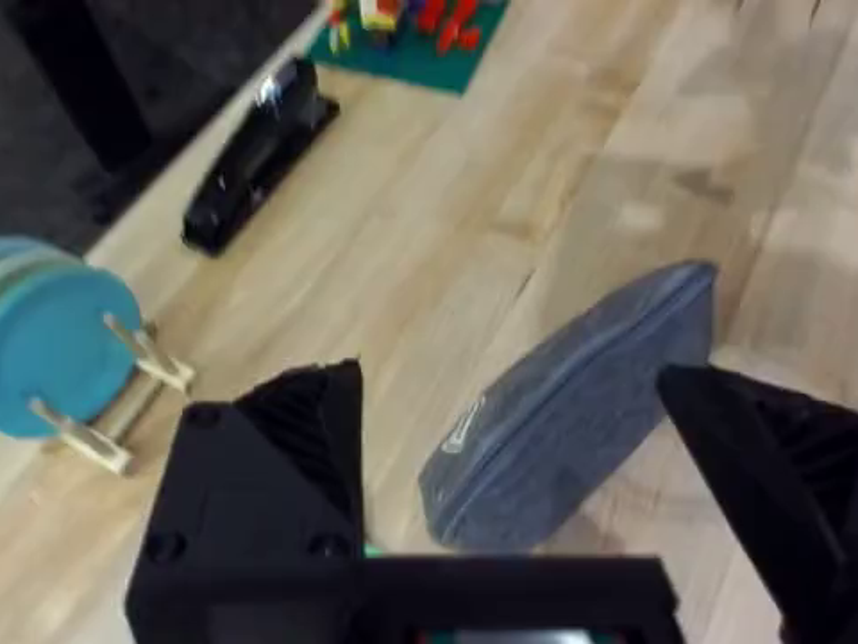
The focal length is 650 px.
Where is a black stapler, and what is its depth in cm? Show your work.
Location: (290, 115)
Edge pixels: (183, 237), (315, 80)
Apparent size = sqrt((315 - 183)**2 + (237 - 80)**2) = 205 px
Actual size ~ 16.9 cm
Depth = focal length * actual size / apparent size = 650 * 16.9 / 205 = 53.6 cm
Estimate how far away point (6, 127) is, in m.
1.898
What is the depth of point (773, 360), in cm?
43.0
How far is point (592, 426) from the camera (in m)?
0.367
